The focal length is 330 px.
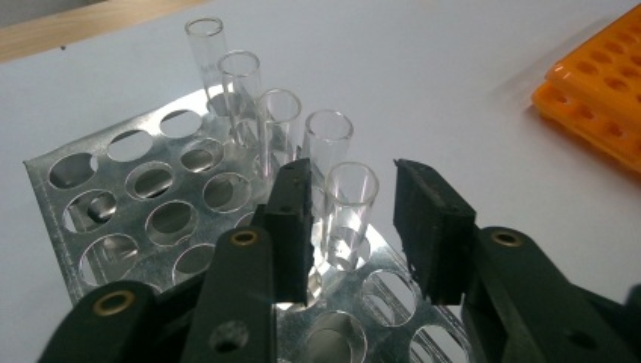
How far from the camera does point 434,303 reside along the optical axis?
0.085 metres

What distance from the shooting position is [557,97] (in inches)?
10.18

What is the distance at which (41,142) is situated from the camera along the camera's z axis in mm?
230

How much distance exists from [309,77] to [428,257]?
0.234m

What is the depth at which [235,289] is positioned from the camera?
0.057 metres

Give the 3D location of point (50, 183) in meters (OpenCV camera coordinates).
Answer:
(-0.108, 0.001, 0.131)

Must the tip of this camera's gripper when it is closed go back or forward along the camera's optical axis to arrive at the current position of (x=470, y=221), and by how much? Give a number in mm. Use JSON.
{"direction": "back", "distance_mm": 35}

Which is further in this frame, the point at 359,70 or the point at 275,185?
the point at 359,70

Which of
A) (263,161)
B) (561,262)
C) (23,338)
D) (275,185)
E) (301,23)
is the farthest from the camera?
(301,23)

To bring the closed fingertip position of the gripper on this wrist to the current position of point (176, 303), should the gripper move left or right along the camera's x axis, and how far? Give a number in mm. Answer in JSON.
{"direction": "left", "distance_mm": 40}

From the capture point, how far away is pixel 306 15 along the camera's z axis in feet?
1.139

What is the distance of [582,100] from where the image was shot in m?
0.235

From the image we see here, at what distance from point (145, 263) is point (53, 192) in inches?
2.09

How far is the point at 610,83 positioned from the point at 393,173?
6.70 inches

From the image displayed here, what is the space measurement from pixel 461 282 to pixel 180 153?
0.119 m

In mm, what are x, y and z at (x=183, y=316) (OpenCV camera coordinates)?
(-27, 28, 66)

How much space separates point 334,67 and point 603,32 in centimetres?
22.1

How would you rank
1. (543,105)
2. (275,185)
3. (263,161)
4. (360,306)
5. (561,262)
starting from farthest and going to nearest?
(543,105) → (561,262) → (263,161) → (360,306) → (275,185)

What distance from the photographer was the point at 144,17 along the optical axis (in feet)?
1.180

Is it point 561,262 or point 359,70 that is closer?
point 561,262

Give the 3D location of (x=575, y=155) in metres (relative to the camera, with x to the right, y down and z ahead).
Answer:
(0.200, -0.020, 0.253)

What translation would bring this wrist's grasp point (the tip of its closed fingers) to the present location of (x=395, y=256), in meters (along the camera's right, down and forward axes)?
(0.018, 0.021, 0.009)

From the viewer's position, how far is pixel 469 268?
0.078 m

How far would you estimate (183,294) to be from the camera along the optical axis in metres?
0.067

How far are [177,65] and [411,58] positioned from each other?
21.6 centimetres

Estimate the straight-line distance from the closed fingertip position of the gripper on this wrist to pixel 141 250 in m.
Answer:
0.076

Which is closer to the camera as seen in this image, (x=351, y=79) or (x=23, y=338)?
(x=23, y=338)
